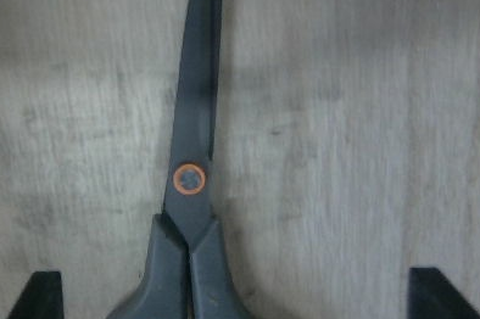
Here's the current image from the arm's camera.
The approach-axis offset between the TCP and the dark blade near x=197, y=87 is 2.7 centimeters.
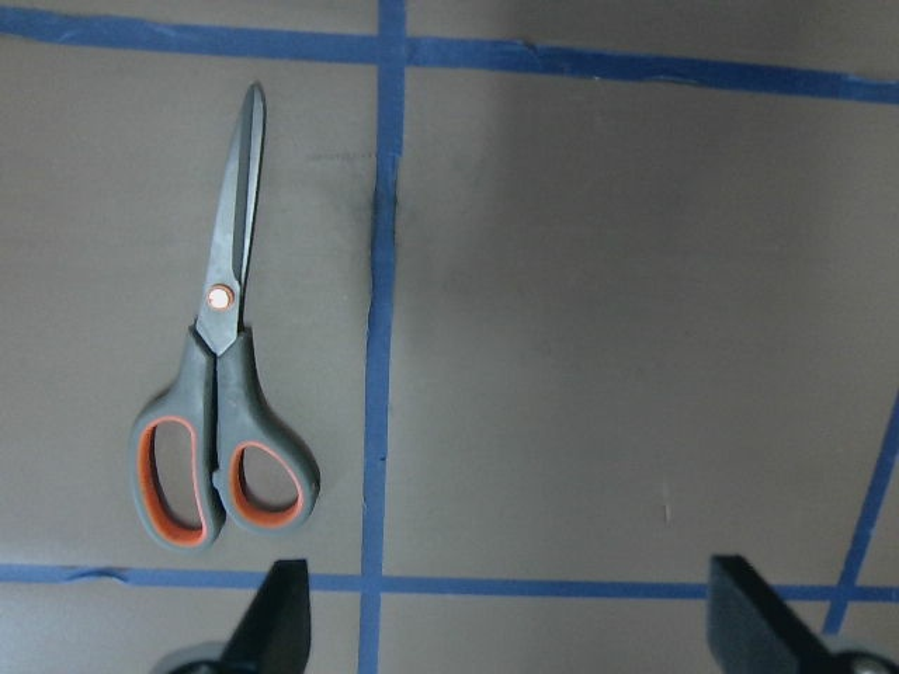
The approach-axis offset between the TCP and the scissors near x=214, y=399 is 11.9 centimeters.
